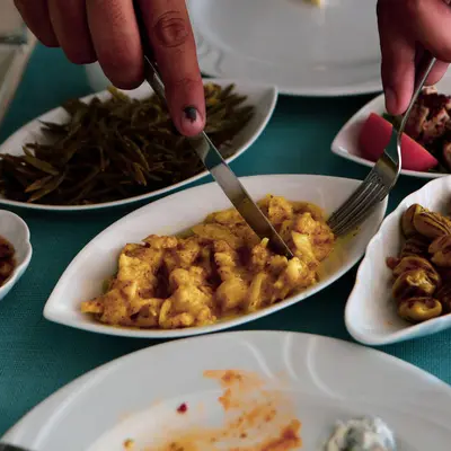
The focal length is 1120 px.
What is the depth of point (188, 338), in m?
0.64
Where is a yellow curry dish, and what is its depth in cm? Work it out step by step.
Position in the image: (214, 270)
Endpoints: (81, 310), (332, 233)
Span in the image = √((332 - 81)² + (310 - 233)²) = 263 px
Real span ≈ 15.8 cm
Distance from the camera = focal length · real span / span in the image = 1120 · 15.8 / 263 = 67.3 cm
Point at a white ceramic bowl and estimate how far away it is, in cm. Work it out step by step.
Position in the image: (178, 222)
Endpoints: (53, 290), (385, 202)
Span in the image = √((385 - 53)² + (290 - 202)²) = 343 px
Real span ≈ 22.3 cm
Distance from the camera = focal length · real span / span in the image = 1120 · 22.3 / 343 = 72.8 cm
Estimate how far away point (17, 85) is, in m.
0.94
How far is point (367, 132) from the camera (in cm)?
78.3
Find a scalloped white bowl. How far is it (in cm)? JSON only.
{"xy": [376, 273], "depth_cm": 66.3}
